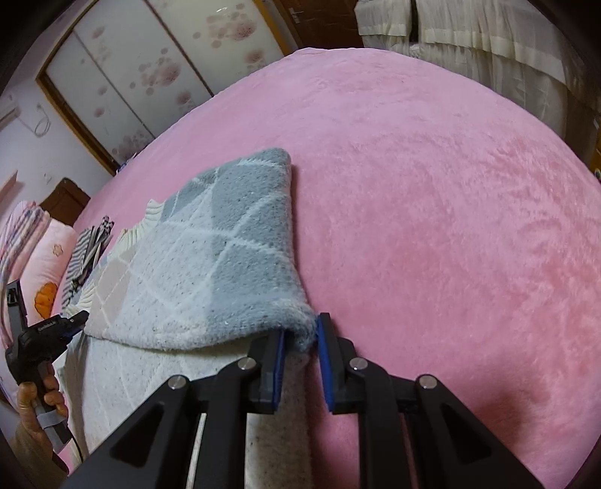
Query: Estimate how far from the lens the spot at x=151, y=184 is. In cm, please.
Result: 43.3
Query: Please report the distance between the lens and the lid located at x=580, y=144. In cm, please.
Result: not in view
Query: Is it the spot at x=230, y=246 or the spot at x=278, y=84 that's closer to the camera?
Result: spot at x=230, y=246
